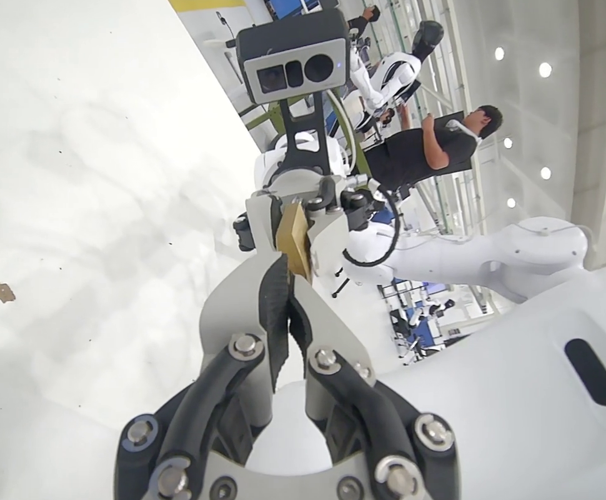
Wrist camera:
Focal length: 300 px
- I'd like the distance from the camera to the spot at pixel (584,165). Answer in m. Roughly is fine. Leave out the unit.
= 4.3
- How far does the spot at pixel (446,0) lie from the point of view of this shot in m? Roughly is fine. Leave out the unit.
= 4.5
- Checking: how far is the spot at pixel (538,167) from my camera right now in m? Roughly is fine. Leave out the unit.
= 4.8
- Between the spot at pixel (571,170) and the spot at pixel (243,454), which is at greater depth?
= spot at pixel (571,170)
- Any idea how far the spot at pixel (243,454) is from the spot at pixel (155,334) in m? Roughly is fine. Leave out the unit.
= 0.2
